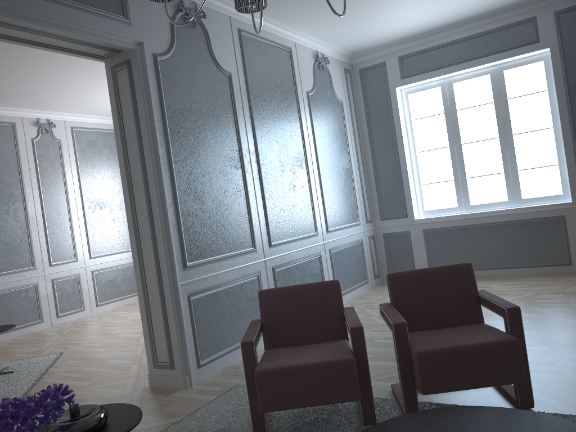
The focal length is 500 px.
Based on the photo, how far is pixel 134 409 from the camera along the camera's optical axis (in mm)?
1835

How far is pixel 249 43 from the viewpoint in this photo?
4248 millimetres

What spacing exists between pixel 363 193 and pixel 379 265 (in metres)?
0.91

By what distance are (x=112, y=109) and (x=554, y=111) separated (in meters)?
4.29

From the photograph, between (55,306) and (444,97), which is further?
(55,306)

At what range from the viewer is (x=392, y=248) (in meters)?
5.96

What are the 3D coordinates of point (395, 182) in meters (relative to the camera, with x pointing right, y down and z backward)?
(1.27, -0.29, -5.87)

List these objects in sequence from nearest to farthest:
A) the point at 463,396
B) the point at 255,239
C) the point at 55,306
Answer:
the point at 463,396, the point at 255,239, the point at 55,306

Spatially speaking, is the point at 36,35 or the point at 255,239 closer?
the point at 36,35

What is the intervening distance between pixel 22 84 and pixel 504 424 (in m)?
5.46

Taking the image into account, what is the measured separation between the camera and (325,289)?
105 inches

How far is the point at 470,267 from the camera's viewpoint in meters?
2.62

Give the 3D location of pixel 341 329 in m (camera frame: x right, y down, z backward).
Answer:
(0.28, 0.64, -2.62)

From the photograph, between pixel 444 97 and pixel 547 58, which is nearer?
pixel 547 58

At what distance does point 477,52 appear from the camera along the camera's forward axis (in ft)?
17.4

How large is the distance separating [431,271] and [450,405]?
0.66 meters

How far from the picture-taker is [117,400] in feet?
10.3

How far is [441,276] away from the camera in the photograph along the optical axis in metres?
2.61

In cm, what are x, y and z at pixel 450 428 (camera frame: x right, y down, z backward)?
(54, 74, -167)

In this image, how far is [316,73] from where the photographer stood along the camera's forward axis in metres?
5.23

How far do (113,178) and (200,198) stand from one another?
4.33 m

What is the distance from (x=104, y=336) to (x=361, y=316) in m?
2.72

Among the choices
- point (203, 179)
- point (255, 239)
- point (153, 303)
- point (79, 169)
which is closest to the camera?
point (153, 303)
